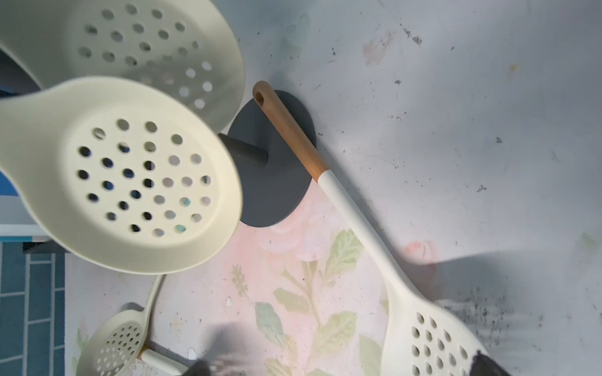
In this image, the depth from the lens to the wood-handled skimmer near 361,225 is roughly 0.212 m.
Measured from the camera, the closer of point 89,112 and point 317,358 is point 89,112.
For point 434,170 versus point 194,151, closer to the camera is point 194,151.
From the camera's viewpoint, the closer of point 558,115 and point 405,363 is point 558,115.
